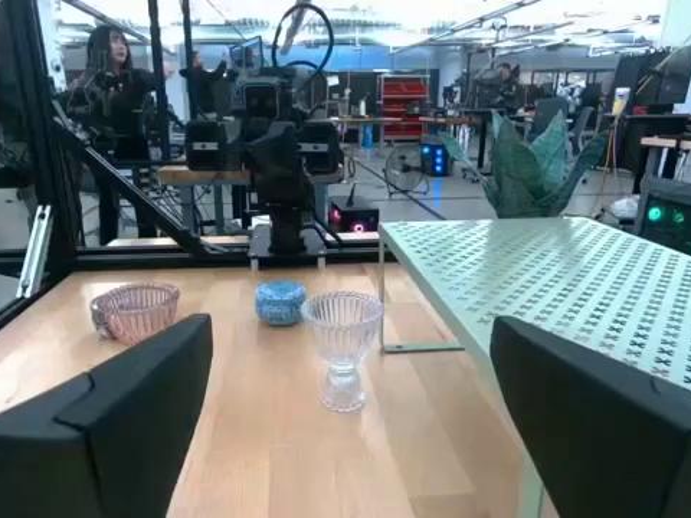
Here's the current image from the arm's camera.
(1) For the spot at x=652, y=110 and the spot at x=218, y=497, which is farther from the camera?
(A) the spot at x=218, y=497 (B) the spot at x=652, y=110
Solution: B
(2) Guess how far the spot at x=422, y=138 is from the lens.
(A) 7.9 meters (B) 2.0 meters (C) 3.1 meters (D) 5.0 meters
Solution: D
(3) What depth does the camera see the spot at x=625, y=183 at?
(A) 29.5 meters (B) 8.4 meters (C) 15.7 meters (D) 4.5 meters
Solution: D
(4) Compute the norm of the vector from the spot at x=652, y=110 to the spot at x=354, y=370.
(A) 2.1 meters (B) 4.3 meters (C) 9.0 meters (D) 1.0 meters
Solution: B
